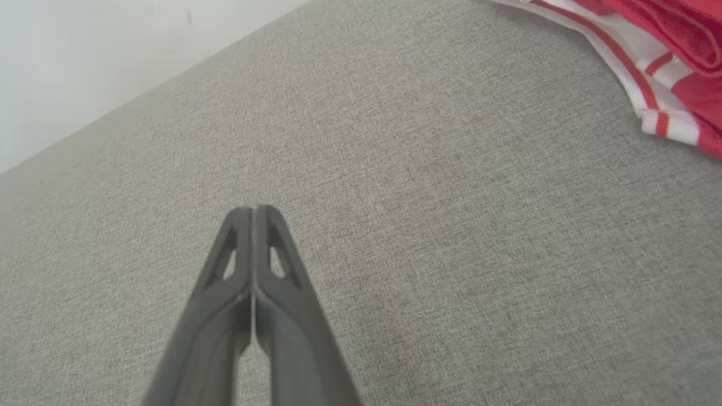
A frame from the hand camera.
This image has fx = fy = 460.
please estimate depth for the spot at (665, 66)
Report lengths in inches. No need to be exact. About 8 inches
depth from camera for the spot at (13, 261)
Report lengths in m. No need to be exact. About 0.29 meters
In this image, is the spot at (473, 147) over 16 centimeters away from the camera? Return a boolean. True
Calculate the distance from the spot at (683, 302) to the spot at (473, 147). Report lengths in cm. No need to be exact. About 10 centimeters
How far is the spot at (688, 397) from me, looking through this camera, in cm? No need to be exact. About 15 centimeters
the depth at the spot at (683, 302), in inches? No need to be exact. About 6 inches
